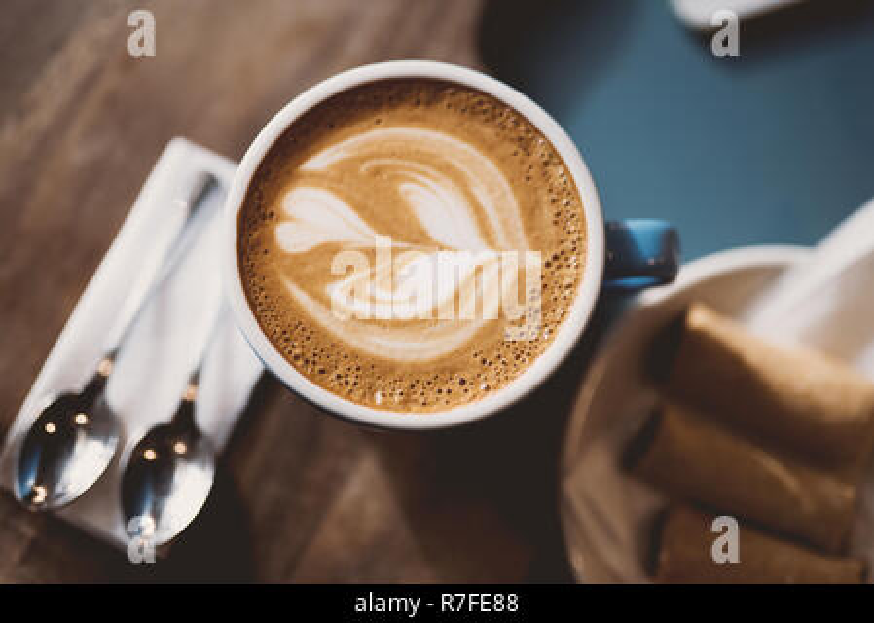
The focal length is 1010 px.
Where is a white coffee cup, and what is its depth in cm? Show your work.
Location: (456, 411)
Opposite edges: (226, 228), (604, 267)
Span in pixels = sqrt((604 - 226)^2 + (267 - 228)^2) = 380 px
Physical span: about 9.7 cm
Distance from the camera = focal length * physical span / span in pixels = 1010 * 9.7 / 380 = 25.8 cm
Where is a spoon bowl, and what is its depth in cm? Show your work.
Location: (168, 477)
Opposite edges: (145, 538), (193, 403)
Span in pixels = sqrt((193 - 145)^2 + (538 - 403)^2) = 143 px
Physical span: about 4.3 cm
Distance from the camera = focal length * physical span / span in pixels = 1010 * 4.3 / 143 = 30.4 cm
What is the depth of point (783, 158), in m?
0.358
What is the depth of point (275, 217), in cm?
26.0
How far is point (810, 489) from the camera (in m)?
0.318
